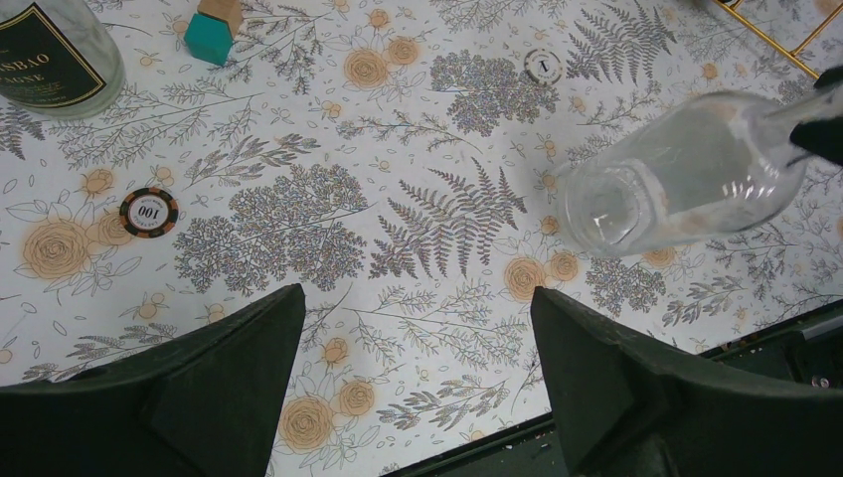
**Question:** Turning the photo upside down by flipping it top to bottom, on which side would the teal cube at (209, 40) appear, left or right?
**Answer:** left

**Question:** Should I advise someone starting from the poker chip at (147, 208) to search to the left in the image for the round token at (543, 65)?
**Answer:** no

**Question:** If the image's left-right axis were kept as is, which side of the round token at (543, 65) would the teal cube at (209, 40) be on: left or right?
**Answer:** left

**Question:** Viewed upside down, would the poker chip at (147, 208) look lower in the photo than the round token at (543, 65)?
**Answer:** no

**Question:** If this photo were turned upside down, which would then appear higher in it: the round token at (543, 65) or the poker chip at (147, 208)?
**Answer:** the poker chip

